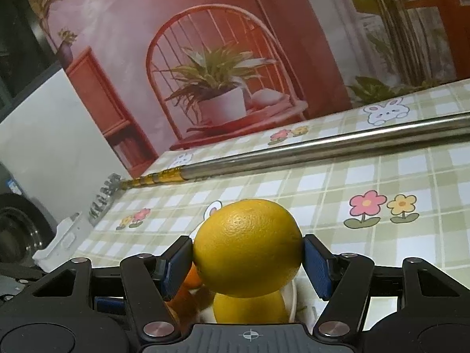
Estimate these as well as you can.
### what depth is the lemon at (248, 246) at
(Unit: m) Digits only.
0.11

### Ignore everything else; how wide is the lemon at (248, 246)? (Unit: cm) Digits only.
4

